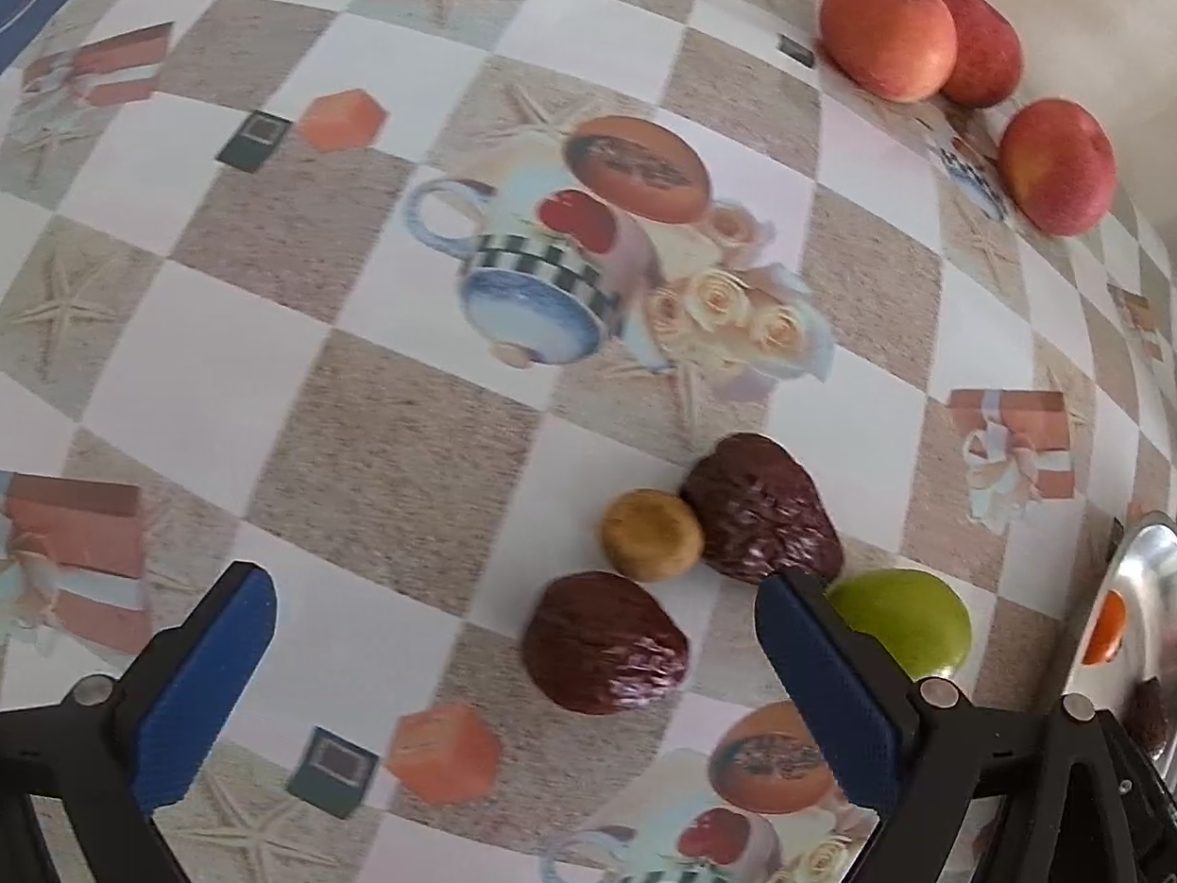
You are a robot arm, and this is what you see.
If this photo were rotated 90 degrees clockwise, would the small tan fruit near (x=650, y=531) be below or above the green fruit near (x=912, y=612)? above
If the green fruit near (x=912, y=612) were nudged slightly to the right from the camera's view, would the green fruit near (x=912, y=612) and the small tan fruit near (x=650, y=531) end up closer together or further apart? further apart
